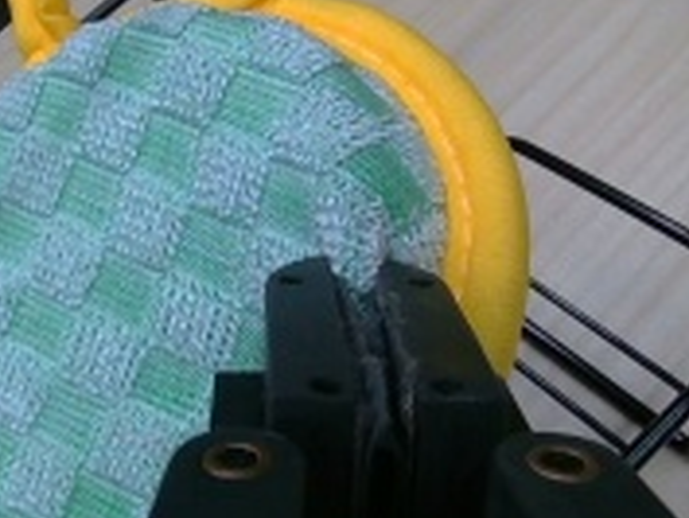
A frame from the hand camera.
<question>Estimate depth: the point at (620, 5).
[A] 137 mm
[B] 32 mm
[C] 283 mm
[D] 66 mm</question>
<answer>[C] 283 mm</answer>
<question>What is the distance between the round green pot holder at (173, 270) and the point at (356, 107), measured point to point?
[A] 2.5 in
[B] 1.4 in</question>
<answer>[B] 1.4 in</answer>
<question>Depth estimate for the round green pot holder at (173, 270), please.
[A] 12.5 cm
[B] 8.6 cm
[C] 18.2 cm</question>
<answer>[A] 12.5 cm</answer>
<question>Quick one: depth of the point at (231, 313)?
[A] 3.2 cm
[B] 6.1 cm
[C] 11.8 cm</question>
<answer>[C] 11.8 cm</answer>
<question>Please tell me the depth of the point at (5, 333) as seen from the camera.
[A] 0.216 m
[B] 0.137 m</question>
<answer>[B] 0.137 m</answer>
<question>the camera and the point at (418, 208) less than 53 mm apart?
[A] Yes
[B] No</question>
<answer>[B] No</answer>
